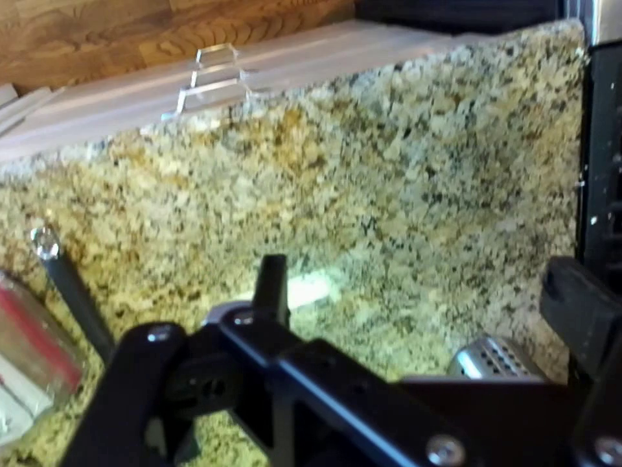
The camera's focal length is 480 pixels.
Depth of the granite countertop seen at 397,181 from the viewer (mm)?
514 mm
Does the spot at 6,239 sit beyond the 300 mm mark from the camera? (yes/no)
Yes
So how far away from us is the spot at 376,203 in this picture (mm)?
521 mm
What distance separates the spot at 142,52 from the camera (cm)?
130.3 cm
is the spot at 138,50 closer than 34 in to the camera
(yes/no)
No
